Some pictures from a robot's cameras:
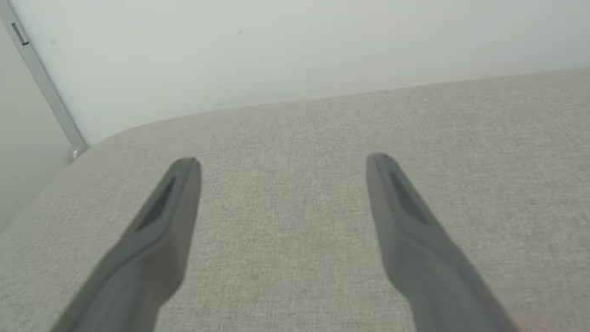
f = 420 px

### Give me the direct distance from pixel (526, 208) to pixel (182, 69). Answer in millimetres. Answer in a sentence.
The straight-line distance between pixel (526, 208) and pixel (182, 69) is 556 millimeters.

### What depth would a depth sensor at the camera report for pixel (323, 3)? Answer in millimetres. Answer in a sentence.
From the viewpoint of this photo, pixel (323, 3) is 573 millimeters away.

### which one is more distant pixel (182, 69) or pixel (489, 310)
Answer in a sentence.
Comparing pixel (489, 310) and pixel (182, 69), the more distant object is pixel (182, 69).

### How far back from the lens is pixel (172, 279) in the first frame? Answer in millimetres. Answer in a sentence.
The image puts pixel (172, 279) in the first frame at a depth of 87 millimeters.

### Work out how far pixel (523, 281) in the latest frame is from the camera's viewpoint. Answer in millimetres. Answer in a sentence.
Measured from the camera, pixel (523, 281) in the latest frame is 222 millimeters away.

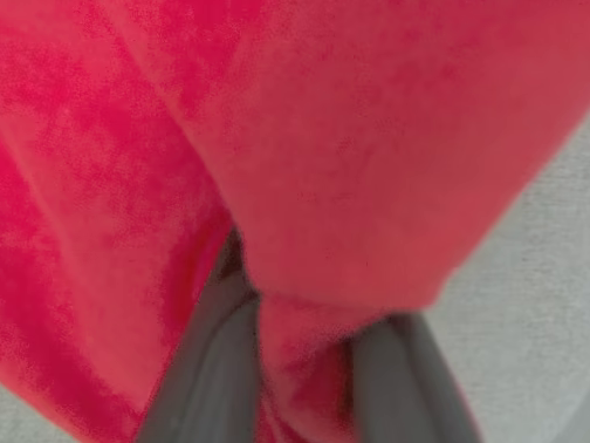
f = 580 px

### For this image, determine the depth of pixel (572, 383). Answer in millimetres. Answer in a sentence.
Pixel (572, 383) is at a depth of 253 millimeters.

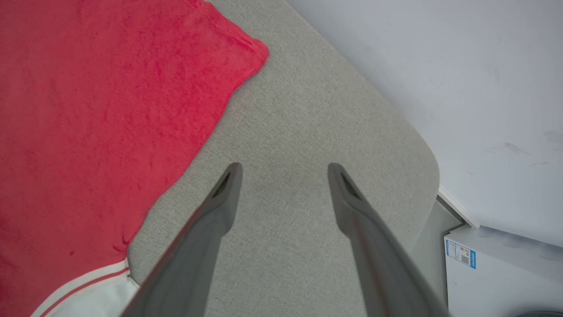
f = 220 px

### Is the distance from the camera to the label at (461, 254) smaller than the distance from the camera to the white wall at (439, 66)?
no

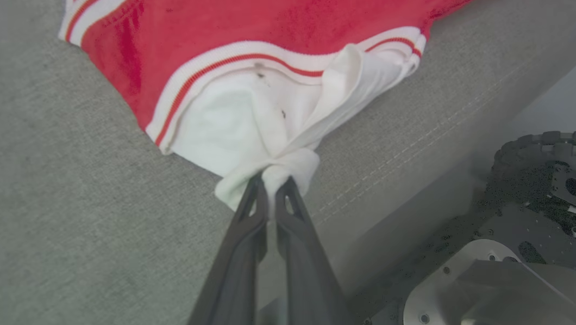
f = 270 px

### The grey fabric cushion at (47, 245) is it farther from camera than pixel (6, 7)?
no

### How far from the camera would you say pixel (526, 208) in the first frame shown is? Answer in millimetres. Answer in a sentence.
Pixel (526, 208) in the first frame shown lies at roughly 260 millimeters from the camera.

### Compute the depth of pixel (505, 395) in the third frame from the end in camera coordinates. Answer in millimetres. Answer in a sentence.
Pixel (505, 395) in the third frame from the end appears at a camera distance of 248 millimeters.

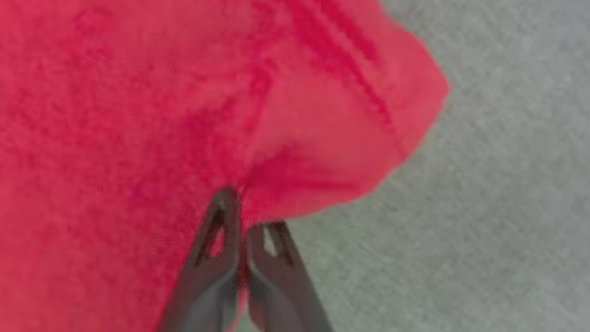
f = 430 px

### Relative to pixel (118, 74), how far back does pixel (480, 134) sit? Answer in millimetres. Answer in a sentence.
The difference in camera distance, pixel (480, 134) minus pixel (118, 74), is 23 millimeters.

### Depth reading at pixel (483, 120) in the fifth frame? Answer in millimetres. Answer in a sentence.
The image puts pixel (483, 120) in the fifth frame at a depth of 129 millimeters.

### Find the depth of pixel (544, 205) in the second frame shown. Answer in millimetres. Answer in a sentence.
In camera coordinates, pixel (544, 205) in the second frame shown has a depth of 234 millimeters.

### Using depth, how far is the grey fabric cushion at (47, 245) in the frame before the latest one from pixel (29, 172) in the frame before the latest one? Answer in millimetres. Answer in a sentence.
The straight-line distance between the grey fabric cushion at (47, 245) in the frame before the latest one and pixel (29, 172) in the frame before the latest one is 41 millimeters.

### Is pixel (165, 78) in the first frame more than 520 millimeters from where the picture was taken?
yes

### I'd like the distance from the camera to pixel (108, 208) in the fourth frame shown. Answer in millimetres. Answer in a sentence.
Pixel (108, 208) in the fourth frame shown has a depth from the camera of 139 millimeters.

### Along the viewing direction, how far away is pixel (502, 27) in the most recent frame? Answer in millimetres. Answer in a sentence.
Judging by eye, pixel (502, 27) in the most recent frame is 126 millimeters from the camera.

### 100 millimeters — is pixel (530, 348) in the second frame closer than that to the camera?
no

